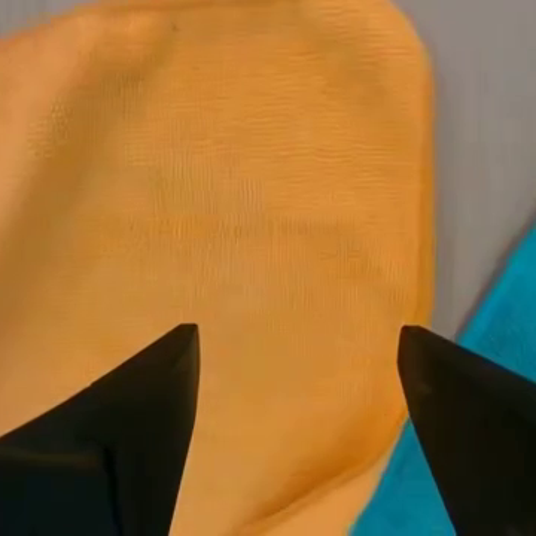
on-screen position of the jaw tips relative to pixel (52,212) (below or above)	Below.
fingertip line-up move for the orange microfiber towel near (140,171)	5.5 cm to the left, 2.8 cm up.
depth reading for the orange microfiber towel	17.3 cm.
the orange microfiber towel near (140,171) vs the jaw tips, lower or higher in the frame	Higher.
